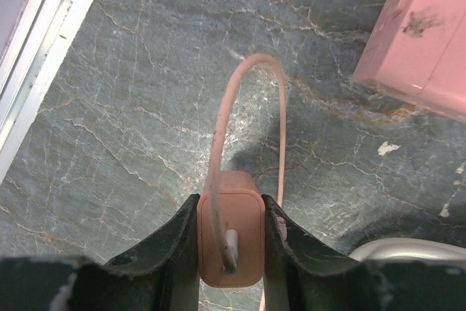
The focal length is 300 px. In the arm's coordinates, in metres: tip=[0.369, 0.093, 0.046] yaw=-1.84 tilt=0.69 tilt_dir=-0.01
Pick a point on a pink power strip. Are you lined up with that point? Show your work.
Pink power strip: at (439, 61)
Where the gripper would land if lowered straight down: (244, 183)
Error right in the image ≈ 0.075 m
Error up in the image ≈ 0.061 m
Image right, in the arm's axes = (cos(yaw), sin(yaw)) = (cos(-1.84), sin(-1.84)) = (-0.266, -0.964)
Image up, in the arm's axes = (-sin(yaw), cos(yaw)) = (0.964, -0.266)
Move = error right · image right + error up · image up = 0.075 · (-0.266, -0.964) + 0.061 · (0.964, -0.266) = (0.039, -0.089) m
Goal = tip + move = (0.369, 0.093) + (0.039, -0.089) = (0.408, 0.004) m
Length of the move = √(0.039² + (-0.089)²) = 0.097 m
Lined up (within 0.02 m)? 0.097 ≥ 0.02, so no
